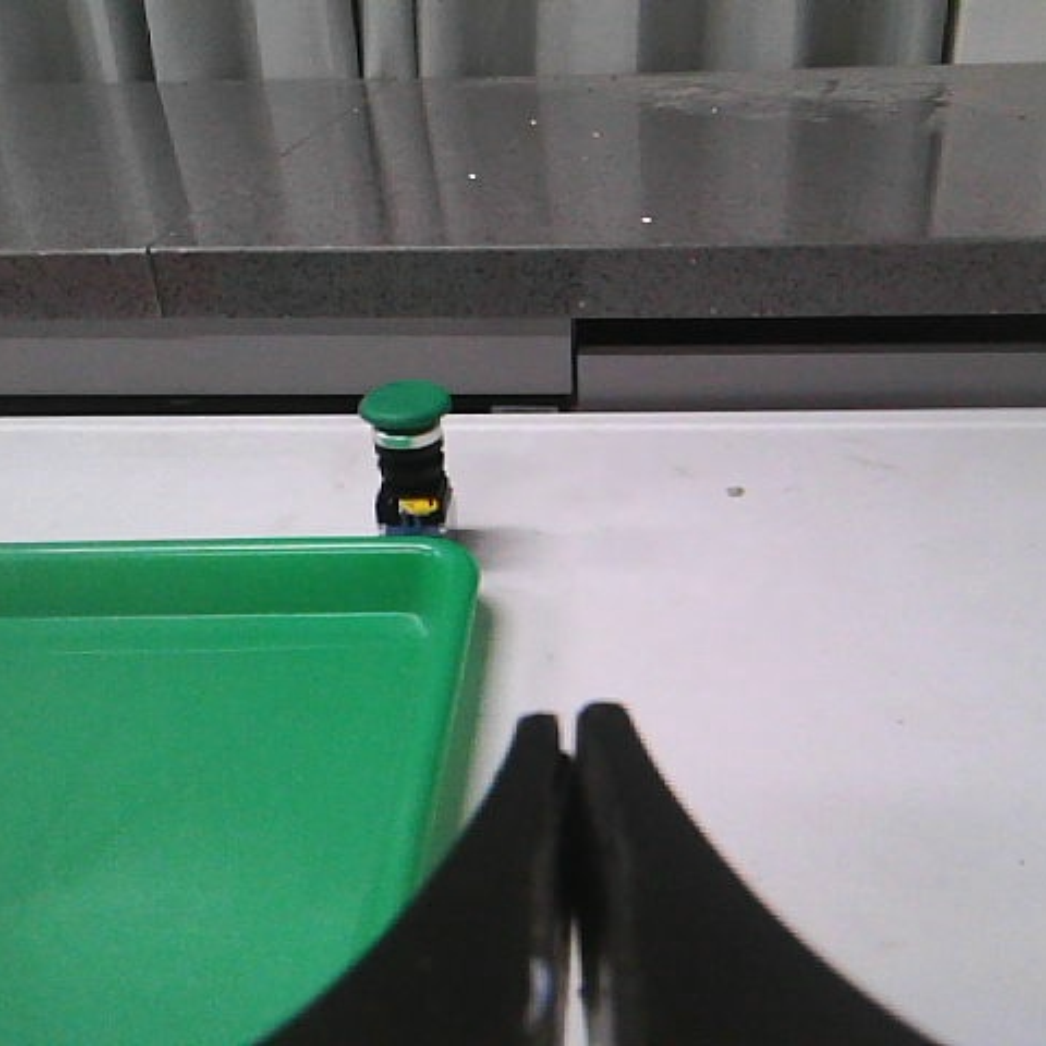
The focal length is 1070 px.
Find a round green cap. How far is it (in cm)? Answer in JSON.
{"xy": [404, 408], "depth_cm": 43.7}
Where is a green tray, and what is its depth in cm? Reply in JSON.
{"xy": [166, 789], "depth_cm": 35.9}
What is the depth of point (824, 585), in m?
0.453
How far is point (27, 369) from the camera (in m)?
0.624
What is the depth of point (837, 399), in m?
0.605
